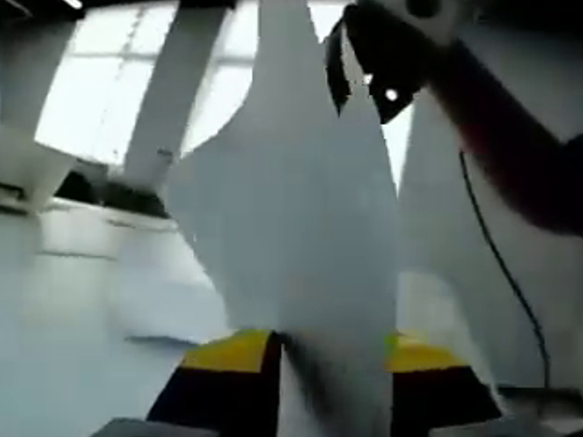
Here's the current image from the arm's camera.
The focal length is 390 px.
* **estimated depth of the spot at pixel [106, 86]:** 3.50 m
* **larger camera distance the spot at pixel [134, 134] or the spot at pixel [6, 110]:** The spot at pixel [6, 110]
* **the spot at pixel [430, 105] camera range:** 2.45 m
* **depth offset the spot at pixel [108, 156] relative to the spot at pixel [417, 214]:** 0.93 m
* **depth of the spot at pixel [11, 15]:** 4.33 m
* **the spot at pixel [106, 86] to the spot at pixel [417, 214] dist:** 3.22 m
